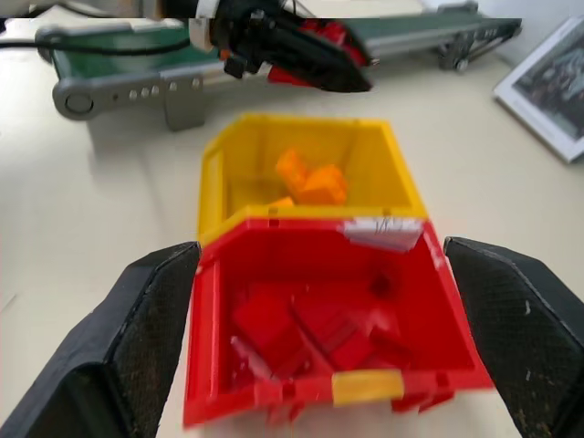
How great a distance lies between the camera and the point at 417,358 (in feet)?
0.826

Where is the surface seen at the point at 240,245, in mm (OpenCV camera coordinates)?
(-33, 19, 248)

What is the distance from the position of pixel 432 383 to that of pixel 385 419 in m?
0.078

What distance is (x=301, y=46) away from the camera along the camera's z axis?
0.252 meters

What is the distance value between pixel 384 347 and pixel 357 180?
167 millimetres

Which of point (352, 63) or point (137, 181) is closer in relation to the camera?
point (352, 63)

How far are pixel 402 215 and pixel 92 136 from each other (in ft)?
1.074

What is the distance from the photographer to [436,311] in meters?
0.234

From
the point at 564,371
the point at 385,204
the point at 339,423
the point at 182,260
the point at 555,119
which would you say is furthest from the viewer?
the point at 555,119

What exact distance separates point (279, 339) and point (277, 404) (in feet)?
0.203

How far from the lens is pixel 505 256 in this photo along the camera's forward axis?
77mm

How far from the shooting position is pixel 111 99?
330mm

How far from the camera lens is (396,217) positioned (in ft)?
0.834

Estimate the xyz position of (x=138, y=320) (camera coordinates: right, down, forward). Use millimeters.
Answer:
(-27, 18, 64)

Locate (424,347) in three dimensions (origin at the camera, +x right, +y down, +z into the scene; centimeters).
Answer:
(9.4, 8.8, 24.4)

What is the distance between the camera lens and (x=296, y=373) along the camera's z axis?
0.780 ft

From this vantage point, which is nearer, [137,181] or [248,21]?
[248,21]

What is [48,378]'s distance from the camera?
5.4 cm

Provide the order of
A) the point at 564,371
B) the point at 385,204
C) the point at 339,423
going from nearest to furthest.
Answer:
the point at 564,371 → the point at 339,423 → the point at 385,204

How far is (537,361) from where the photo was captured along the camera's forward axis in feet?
0.214

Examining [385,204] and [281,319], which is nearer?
[281,319]

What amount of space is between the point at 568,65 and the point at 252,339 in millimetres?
583

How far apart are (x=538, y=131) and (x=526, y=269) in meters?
0.572
